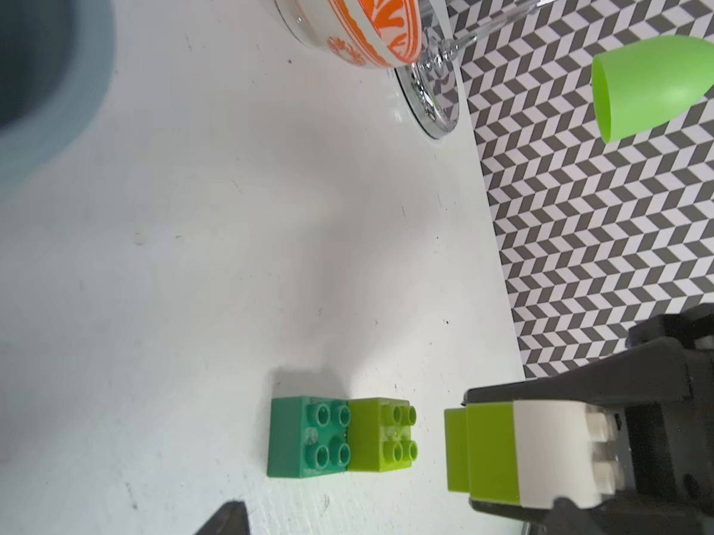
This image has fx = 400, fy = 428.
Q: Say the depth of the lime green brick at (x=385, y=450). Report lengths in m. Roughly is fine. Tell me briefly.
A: It's 0.19 metres away.
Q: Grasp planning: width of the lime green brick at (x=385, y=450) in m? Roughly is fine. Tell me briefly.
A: Probably around 0.03 metres.
